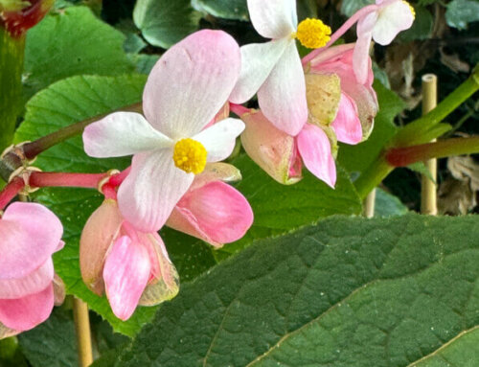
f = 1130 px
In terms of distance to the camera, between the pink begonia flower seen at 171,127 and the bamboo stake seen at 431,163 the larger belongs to the bamboo stake.
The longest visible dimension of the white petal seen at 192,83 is 0.031 metres.
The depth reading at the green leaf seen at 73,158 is 0.479 metres.
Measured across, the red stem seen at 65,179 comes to 0.004 metres.
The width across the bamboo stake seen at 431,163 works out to 0.006 metres.
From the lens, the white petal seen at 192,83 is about 0.295 metres away.
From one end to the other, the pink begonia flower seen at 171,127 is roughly 0.055 metres.
